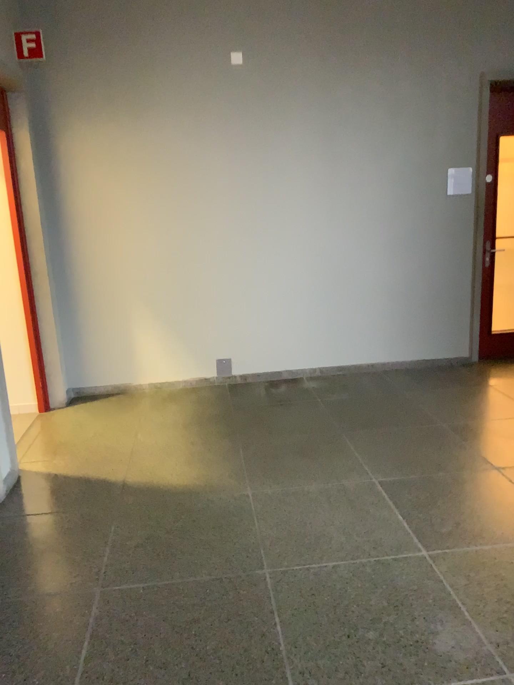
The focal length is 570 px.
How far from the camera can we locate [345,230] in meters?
4.82

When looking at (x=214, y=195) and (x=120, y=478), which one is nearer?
(x=120, y=478)

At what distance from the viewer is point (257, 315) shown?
4.89m

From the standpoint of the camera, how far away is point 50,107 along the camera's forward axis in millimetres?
4352

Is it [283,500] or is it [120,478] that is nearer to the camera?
[283,500]

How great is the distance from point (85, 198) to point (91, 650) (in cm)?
346

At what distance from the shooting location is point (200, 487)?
3.11m

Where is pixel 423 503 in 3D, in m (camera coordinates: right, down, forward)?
(0.83, 0.83, 2.80)

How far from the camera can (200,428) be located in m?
3.97

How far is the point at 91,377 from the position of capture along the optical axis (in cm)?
484

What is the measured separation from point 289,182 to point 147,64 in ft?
4.66

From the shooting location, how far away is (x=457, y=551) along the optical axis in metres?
2.40

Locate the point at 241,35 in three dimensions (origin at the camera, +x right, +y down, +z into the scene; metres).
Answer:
(-0.12, -2.34, 4.42)

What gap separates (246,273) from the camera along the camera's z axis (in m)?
4.81

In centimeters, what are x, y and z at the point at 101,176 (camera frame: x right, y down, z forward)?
(-123, -126, 451)

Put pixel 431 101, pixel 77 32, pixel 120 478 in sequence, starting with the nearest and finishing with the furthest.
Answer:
pixel 120 478 < pixel 77 32 < pixel 431 101

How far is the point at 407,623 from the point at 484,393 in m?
2.61

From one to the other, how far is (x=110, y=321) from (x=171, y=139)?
1.57 metres

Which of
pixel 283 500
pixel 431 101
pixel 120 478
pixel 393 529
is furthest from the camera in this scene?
pixel 431 101

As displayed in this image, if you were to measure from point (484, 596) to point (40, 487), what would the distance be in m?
2.30

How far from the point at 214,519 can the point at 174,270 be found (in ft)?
8.16

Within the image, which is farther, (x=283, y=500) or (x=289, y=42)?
(x=289, y=42)

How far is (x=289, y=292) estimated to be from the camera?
16.0ft
